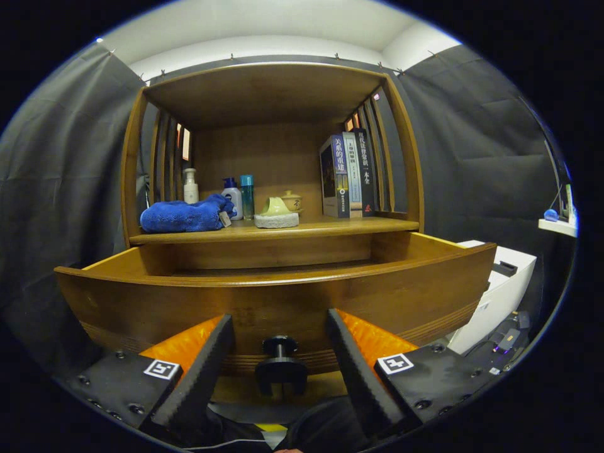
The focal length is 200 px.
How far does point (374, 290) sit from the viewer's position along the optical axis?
0.492 ft

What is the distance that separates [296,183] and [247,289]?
0.525 m

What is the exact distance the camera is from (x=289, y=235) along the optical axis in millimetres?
313

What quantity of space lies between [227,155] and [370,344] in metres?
0.663

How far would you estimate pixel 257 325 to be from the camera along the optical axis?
0.452 feet

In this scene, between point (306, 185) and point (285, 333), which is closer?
point (285, 333)

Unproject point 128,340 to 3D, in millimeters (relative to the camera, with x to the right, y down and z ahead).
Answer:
(-184, 144, 119)

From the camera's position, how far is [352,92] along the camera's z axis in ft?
1.243

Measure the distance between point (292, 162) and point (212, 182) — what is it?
0.267 m

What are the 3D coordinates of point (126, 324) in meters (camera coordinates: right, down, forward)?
(-0.172, 0.116, 0.119)

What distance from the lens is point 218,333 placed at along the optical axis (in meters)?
0.103

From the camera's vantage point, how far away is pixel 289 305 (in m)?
0.140

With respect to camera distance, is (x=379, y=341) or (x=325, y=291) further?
(x=325, y=291)

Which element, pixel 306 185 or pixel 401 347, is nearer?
pixel 401 347

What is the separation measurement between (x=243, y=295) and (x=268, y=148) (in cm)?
58.3

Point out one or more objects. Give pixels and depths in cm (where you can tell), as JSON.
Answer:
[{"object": "countertop", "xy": [348, 227]}, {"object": "dark knob", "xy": [280, 348]}, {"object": "wooden drawer", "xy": [272, 296], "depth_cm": 13.8}]

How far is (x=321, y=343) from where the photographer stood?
0.481ft

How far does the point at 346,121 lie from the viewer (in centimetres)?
56.4
